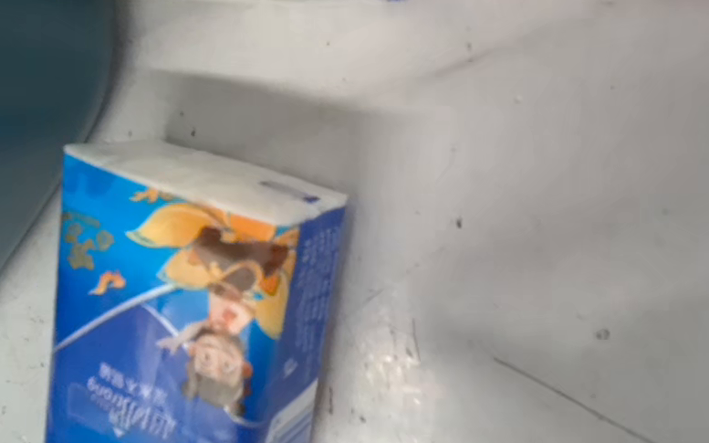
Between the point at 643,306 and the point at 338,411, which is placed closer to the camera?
the point at 643,306

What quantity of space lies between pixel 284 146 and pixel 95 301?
0.148 feet

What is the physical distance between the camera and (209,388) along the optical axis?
4.31 inches

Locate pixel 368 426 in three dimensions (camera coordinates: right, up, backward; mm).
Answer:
(3, -40, -135)

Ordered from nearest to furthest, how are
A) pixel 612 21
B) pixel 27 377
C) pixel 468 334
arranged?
pixel 612 21, pixel 468 334, pixel 27 377

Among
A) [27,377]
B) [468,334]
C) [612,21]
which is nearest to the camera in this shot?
[612,21]

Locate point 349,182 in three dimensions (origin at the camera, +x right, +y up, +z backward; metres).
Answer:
(-0.001, 0.008, -0.125)

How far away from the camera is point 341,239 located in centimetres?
12.8

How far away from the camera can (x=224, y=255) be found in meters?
0.104

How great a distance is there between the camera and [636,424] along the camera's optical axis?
0.369 feet

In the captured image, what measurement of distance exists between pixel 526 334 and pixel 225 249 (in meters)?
0.058

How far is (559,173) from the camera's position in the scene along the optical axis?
109mm

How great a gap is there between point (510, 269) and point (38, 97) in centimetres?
9.6

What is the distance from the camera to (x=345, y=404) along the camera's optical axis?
0.136 meters

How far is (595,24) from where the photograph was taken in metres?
0.101

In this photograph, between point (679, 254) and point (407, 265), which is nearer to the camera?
point (679, 254)

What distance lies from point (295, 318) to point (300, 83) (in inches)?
1.77

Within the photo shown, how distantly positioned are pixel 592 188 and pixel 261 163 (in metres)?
0.067

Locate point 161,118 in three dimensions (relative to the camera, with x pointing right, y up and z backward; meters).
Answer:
(-0.044, 0.022, -0.140)

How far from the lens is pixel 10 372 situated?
17.8 cm

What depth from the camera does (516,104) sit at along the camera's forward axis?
10.9 centimetres

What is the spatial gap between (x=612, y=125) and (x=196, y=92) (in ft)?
0.284

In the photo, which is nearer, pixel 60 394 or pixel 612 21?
pixel 612 21
